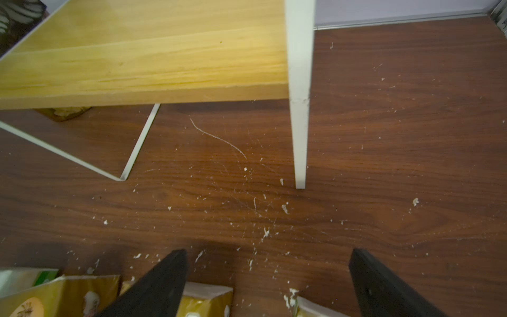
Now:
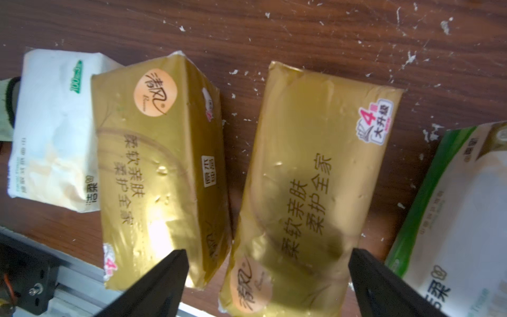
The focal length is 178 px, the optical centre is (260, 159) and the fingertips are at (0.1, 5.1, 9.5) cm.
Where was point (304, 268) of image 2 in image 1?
out of view
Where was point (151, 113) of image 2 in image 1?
out of view
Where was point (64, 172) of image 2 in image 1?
out of view
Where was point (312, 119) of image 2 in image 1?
out of view
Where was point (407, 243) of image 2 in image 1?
out of view
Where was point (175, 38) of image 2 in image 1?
[98, 231]
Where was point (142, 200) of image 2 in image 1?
out of view
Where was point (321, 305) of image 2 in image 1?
out of view
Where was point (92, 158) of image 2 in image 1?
out of view
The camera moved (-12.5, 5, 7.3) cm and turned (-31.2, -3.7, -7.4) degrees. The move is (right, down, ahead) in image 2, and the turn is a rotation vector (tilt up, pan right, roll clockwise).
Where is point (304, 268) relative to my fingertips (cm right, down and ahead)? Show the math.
Same point in image 1: out of view, so can't triangulate
Depth ≈ 10.6 cm
Right of the camera ≈ 2.6 cm
Down from the camera ≈ 6.0 cm
Offset = (right, down, depth) − fingertips = (2.6, 6.0, 10.6) − (0.1, 5.1, 9.5) = (2.5, 0.9, 1.1) cm
Would closing now pinch that exact spot? maybe
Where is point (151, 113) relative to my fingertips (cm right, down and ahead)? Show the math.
Same point in image 1: out of view, so can't triangulate
Depth ≈ 13.1 cm
Right of the camera ≈ -8.1 cm
Down from the camera ≈ -3.1 cm
Offset = (right, down, depth) − fingertips = (-8.1, -3.1, 13.1) − (0.1, 5.1, 9.5) = (-8.2, -8.2, 3.6) cm
Would closing now pinch that exact spot? no
